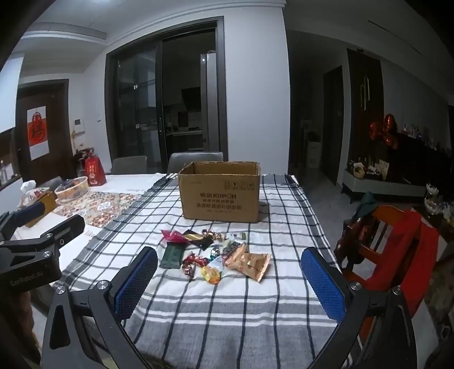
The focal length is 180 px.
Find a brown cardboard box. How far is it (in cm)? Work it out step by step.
Position in the image: (215, 190)
Opposite edges: (180, 192), (258, 192)
Apparent size = 258 - 180 = 78 px
Physical size ≈ 22.8 cm
Distance = focal length * physical size / apparent size = 180 * 22.8 / 78 = 52.6 cm
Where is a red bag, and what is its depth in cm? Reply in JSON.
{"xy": [95, 173], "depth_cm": 86.9}
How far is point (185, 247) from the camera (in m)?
0.42
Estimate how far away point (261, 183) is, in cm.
81.3
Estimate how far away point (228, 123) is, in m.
1.55
